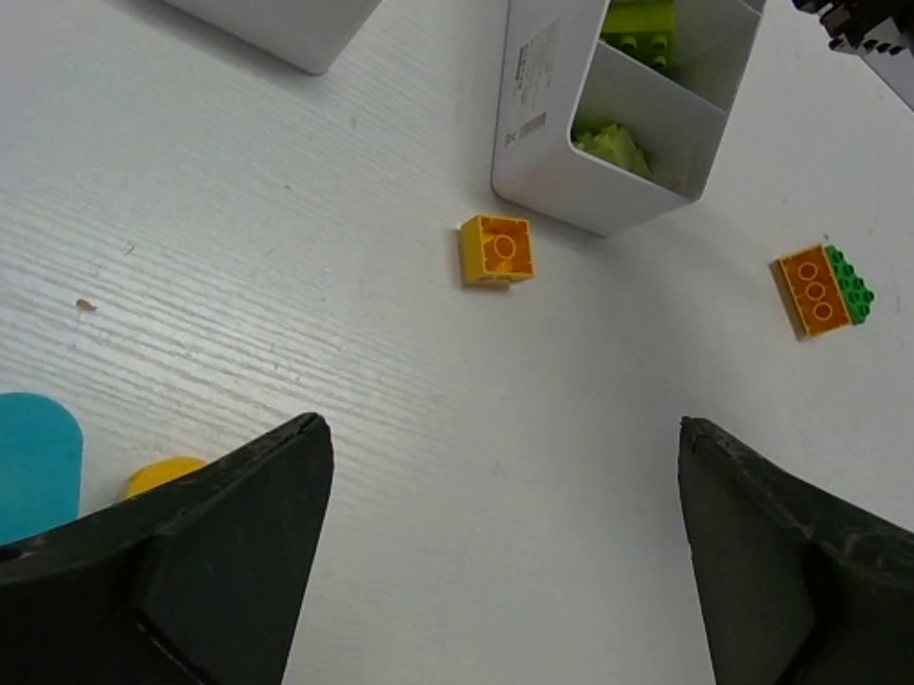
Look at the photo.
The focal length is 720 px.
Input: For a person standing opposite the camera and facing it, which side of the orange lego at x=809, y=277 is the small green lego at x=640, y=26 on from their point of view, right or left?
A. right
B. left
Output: A
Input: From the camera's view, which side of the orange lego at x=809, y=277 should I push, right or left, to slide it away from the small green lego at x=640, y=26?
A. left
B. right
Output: A
